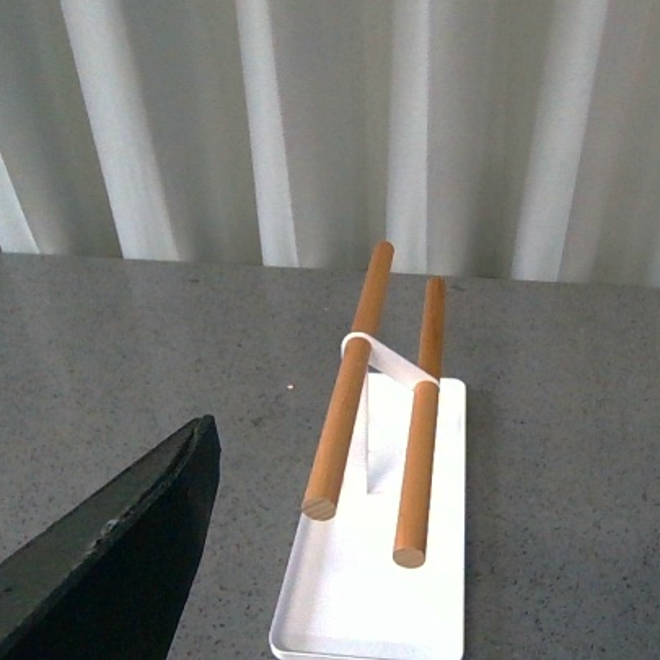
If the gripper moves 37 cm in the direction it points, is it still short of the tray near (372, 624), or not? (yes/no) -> no
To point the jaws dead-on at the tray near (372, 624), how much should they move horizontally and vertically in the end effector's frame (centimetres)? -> 3.4 cm left, then 26.6 cm down
